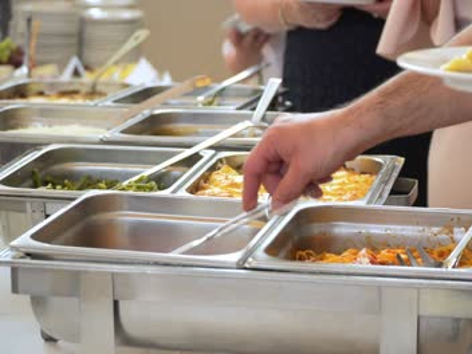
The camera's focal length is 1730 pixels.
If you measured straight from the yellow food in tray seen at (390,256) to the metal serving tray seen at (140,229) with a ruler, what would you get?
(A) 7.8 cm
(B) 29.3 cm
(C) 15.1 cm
(B)

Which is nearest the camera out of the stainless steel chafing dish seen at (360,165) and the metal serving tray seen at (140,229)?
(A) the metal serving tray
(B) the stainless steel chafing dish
(A)

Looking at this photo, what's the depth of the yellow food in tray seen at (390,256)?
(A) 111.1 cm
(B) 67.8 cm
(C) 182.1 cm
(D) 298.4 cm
(C)

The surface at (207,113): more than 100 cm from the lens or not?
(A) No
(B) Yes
(B)

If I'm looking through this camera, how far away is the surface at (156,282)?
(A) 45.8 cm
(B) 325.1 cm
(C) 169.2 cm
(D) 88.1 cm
(C)

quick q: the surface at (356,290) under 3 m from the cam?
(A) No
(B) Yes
(B)

